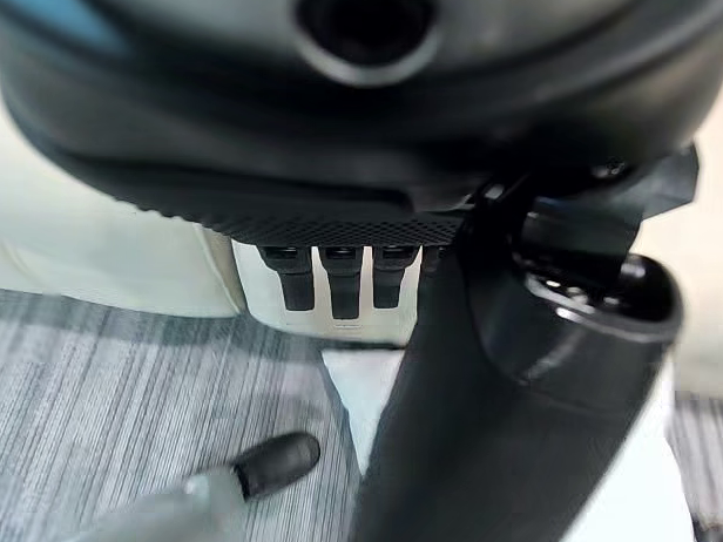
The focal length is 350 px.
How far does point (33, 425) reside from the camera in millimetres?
592

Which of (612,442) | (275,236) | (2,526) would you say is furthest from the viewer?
(2,526)

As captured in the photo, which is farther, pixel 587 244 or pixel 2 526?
pixel 2 526

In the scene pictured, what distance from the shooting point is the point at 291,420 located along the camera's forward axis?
60.0cm

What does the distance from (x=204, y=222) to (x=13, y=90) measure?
3.4cm

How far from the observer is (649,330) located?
5.5cm

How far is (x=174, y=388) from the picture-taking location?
617mm

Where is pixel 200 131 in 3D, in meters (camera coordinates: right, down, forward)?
(-0.025, -0.021, 0.057)

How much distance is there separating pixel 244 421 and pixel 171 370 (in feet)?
0.517

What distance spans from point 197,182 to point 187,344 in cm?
65.9

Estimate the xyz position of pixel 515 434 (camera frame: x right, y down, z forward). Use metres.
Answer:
(0.027, 0.029, 0.060)

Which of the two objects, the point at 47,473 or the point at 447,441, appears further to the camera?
the point at 47,473

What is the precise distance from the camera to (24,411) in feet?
1.975

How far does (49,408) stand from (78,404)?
0.146 feet

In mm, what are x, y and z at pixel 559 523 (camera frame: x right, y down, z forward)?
(40, 51, 69)

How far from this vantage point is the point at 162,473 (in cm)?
56.2

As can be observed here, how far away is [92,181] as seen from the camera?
68mm

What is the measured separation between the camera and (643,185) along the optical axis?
0.193 ft

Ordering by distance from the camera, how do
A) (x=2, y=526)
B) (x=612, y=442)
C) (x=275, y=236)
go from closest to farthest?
(x=612, y=442) < (x=275, y=236) < (x=2, y=526)

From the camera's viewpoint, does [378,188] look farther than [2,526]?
No

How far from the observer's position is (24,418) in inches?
23.50

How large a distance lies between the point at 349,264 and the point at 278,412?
541mm

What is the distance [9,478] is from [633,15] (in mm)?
845
